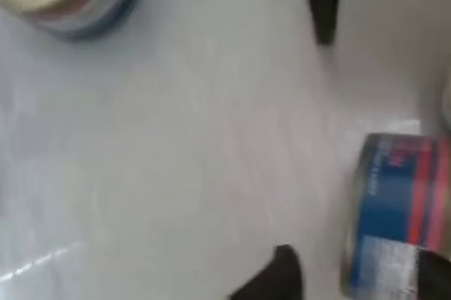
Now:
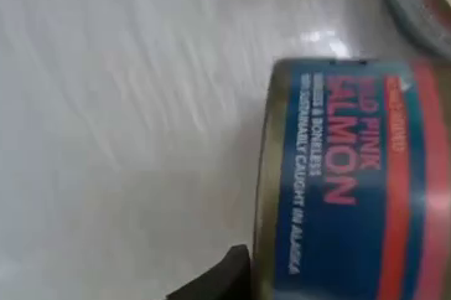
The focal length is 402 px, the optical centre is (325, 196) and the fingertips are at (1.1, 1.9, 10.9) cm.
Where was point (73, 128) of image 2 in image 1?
[249, 198]
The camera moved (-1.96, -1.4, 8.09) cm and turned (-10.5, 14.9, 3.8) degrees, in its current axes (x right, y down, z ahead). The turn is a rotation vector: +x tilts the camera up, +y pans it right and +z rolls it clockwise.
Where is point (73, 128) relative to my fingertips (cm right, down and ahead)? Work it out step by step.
Same point in image 1: (249, 198)
Lens distortion: small
With the camera's turn undone = (249, 198) rotated by (10.5, -14.9, -3.8) degrees = (128, 129)
Disparity in x = 128 − 73 = 55 px
Pixels from centre = 128 − 325 = -197 px
Depth = (focal length × move right − pixels from centre × move ahead) / disparity = (402 × (-1.96) − (-197) × 8.09) / 55 = (-787.92 − (-1593.73)) / 55 = 805.81 / 55 = 14.7 cm
Right of the camera = (x − centre x) × depth / focal length = (73 − 325) × 14.7 / 402 = -9.2 cm
Down from the camera = (y − centre y) × depth / focal length = (128 − 196) × 14.7 / 402 = -2.5 cm
Offset = (right, down, depth) − fingertips = (-9.2, -2.5, 14.7) − (1.1, 1.9, 10.9) = (-10.3, -4.4, 3.8) cm
Between the fingers? no
